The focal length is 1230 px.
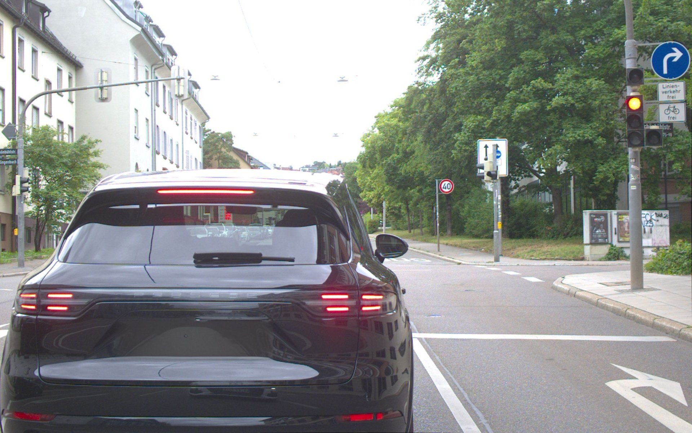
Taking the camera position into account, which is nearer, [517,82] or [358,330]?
[358,330]

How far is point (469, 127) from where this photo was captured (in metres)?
51.8

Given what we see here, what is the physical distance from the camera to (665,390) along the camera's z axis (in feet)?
33.5

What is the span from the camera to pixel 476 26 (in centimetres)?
5324

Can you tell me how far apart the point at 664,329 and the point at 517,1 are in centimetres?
3555

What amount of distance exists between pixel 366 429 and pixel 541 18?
126 feet

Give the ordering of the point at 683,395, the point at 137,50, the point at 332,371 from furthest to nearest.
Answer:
the point at 137,50, the point at 683,395, the point at 332,371

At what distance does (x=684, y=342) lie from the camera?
13934 millimetres

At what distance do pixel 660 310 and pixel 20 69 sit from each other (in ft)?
139

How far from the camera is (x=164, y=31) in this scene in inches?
3145

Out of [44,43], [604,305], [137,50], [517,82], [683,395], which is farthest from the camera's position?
[137,50]

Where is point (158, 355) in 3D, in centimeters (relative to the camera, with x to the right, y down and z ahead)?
(-79, 61, 526)

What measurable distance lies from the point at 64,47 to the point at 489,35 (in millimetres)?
27018

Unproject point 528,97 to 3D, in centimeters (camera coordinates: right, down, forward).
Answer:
(625, -384, 4178)

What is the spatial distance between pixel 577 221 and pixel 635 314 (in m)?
35.3

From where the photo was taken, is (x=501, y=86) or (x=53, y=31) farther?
(x=53, y=31)

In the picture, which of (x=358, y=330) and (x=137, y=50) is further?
(x=137, y=50)

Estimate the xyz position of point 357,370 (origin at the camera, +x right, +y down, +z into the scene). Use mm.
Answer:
(60, 688, 5419)

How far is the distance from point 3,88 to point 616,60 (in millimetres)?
25137

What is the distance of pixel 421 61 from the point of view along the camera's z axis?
2501 inches

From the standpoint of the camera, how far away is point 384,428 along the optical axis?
542 centimetres

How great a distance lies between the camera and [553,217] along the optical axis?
5462 cm

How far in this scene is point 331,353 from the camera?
17.7 ft
